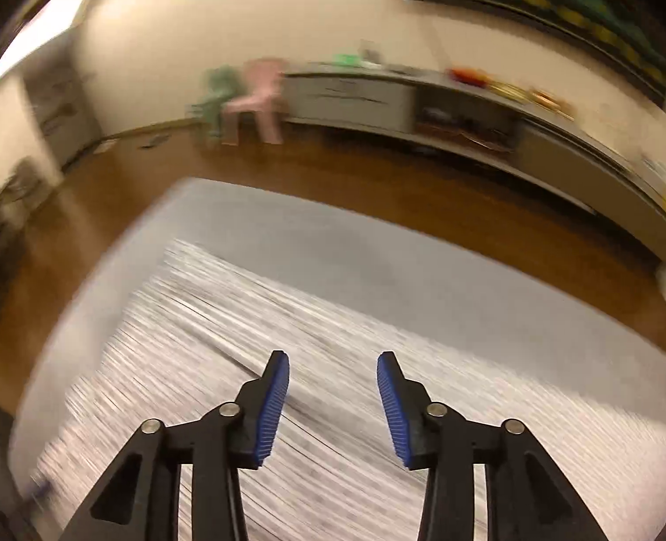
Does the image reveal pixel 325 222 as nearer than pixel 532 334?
No

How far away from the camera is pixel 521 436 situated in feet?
0.190

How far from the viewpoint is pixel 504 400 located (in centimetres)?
16.2

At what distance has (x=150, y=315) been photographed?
0.773 ft

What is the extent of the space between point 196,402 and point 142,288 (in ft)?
0.526

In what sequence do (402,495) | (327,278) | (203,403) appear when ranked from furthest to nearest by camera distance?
(327,278) → (203,403) → (402,495)

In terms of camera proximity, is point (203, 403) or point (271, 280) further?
point (271, 280)

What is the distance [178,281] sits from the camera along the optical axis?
26.1 centimetres

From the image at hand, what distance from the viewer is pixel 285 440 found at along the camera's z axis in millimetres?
161

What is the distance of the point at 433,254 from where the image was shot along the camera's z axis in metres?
0.257

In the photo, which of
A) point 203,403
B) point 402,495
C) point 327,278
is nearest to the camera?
point 402,495

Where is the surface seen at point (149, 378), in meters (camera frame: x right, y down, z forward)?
(-0.166, 0.094, 0.192)

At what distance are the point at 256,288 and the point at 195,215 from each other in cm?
16.8

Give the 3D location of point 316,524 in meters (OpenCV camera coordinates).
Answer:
(-0.010, 0.163, 0.120)

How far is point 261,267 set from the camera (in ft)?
0.860

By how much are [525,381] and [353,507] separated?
0.162m

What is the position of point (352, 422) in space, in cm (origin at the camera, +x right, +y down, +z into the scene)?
(1.4, 10.4, 16.7)

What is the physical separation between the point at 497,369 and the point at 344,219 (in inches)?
8.38

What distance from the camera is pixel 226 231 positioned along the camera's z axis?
0.302m

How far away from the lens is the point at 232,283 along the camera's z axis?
252 mm

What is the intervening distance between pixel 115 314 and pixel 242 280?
166 mm

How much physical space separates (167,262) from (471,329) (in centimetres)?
32.3

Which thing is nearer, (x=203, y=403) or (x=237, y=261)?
(x=203, y=403)
